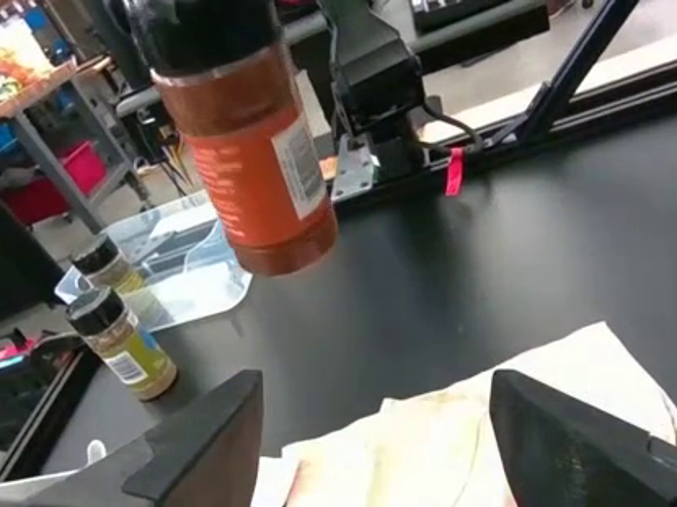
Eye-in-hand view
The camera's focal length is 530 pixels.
Assuming identical actual sizes, which would cover more pixels: the black lid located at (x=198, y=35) or the spice jar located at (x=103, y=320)? The black lid
If the black lid and the spice jar were slid sideways until both sat on one line of sight from the camera, which would block the view of the other, the black lid or the spice jar? The black lid
Should a person facing the camera turn left to look at the spice jar? No
To put the black lid dead centre, is aiming the camera a bit more to the left the correct fix? Yes
